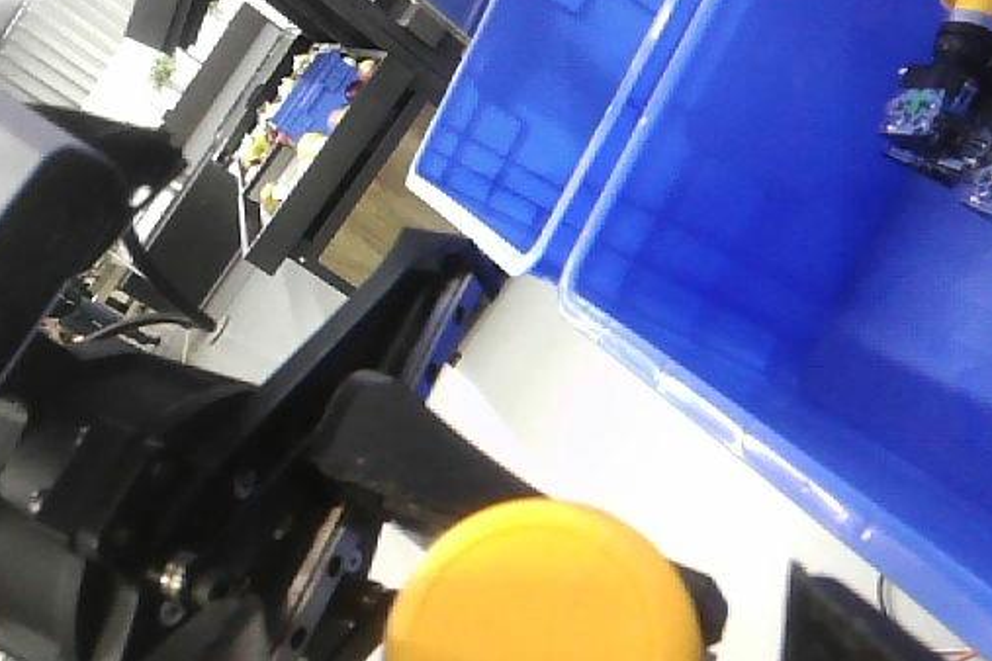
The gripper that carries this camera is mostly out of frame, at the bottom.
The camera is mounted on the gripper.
<question>Check: the blue bin at column 922, row 368 lies to the left of the end effector? (yes/no)</question>
<answer>No</answer>
<question>Determine the displacement, expressed in the gripper frame, that brings the fingertips to the yellow button at column 542, row 640.</question>
<answer>Right by 1 mm / up by 6 mm / back by 4 mm</answer>
<question>Ignoring left-right and up-down, how far ahead of the fingers along the approach axis is the blue bin at column 922, row 368?</question>
<answer>About 372 mm</answer>
